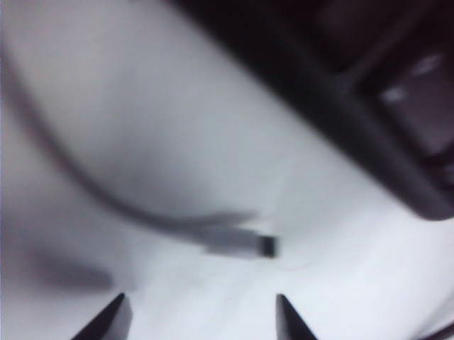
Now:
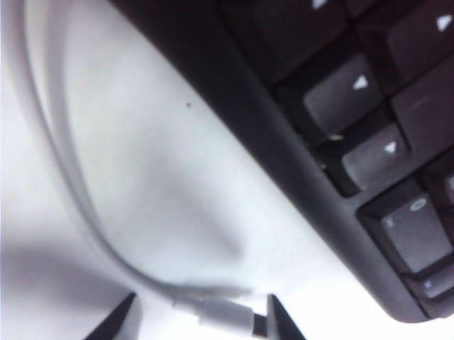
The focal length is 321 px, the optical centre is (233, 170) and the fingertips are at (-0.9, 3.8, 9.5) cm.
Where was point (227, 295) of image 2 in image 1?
[233, 222]
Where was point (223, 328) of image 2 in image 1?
[228, 254]
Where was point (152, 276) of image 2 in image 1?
[145, 211]
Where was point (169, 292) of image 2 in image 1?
[168, 227]
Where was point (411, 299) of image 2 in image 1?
[438, 192]
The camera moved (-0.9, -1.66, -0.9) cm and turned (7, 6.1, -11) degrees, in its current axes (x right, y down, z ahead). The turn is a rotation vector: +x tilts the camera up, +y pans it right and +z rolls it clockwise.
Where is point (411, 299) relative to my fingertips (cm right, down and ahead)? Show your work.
In image 1: (438, 192)
Lens distortion: small
Corrected for the turn = (438, 192) rotated by (-7, -6.1, 11) degrees = (386, 264)
Shift in y = 264 - 299 = -35 px
Pixels from centre = 264 - 170 = 94 px
Depth = (focal length · move down - pixels from centre · move ahead) / shift = (321 · (-1.66) - 94 · (-0.9)) / (-35) = (-532.86 - (-84.6)) / (-35) = -448.26 / (-35) = 12.8 cm
Right of the camera = (x - centre x) · depth / focal length = (411 - 233) · 12.8 / 321 = 7.1 cm
Down from the camera = (y - centre y) · depth / focal length = (299 - 170) · 12.8 / 321 = 5.1 cm
Offset = (right, down, depth) - fingertips = (7.1, 5.1, 12.8) - (-0.9, 3.8, 9.5) = (8.0, 1.3, 3.3) cm
If I closed now, would that point be between the fingertips? no
